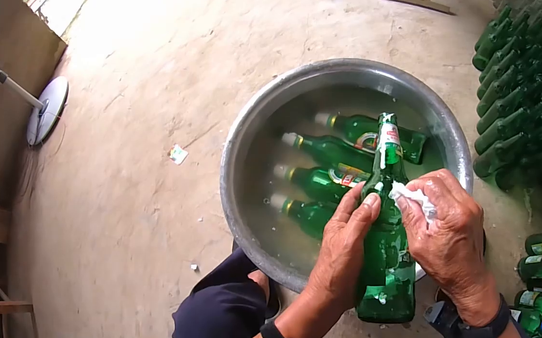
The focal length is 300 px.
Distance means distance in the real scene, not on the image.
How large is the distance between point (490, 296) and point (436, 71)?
87.9cm

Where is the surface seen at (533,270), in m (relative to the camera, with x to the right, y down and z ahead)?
(0.733, 0.271, 0.556)

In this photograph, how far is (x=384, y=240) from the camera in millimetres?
286

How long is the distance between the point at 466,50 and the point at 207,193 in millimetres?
1049

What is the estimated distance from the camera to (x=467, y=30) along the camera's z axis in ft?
2.961

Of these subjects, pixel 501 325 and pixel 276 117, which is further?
pixel 276 117

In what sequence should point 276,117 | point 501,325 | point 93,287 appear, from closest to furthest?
point 501,325 < point 276,117 < point 93,287

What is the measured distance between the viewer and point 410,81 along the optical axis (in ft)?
1.701

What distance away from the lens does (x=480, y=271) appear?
22.1 centimetres

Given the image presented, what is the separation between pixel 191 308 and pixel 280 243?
0.809 ft

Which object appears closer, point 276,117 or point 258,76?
point 276,117

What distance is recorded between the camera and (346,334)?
2.230 feet

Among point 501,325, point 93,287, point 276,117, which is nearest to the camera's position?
point 501,325

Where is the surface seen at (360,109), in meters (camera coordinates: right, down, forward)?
(0.190, -0.136, 0.624)

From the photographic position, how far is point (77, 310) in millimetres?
872

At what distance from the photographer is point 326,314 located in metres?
0.282

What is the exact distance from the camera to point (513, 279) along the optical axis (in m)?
0.604

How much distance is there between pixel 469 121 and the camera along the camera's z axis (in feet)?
2.615

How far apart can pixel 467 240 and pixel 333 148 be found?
391 mm

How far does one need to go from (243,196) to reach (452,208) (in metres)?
0.396

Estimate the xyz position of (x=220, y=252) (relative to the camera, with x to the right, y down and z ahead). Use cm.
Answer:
(-15.5, 23.5, 83.5)

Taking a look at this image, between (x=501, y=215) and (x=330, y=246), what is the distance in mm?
735
